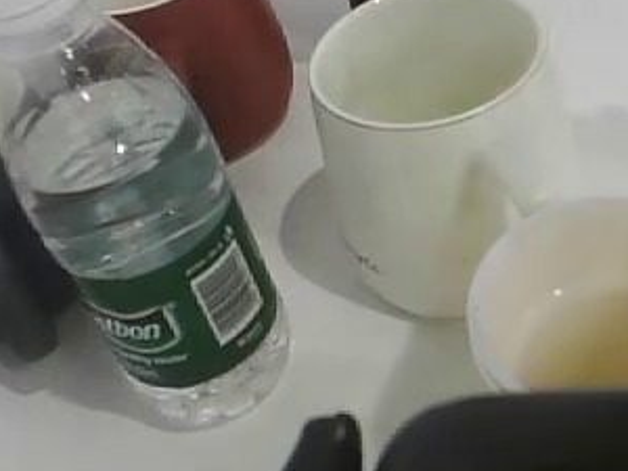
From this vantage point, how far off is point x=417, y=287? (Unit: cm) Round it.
Roughly 35 cm.
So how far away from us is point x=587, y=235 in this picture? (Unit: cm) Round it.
Point x=587, y=235 sits about 28 cm away.
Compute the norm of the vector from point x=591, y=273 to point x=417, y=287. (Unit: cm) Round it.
It's about 8 cm.
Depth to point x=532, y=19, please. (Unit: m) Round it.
That's 0.34 m.
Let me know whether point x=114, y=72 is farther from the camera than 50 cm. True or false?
false
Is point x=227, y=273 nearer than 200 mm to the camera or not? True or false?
false
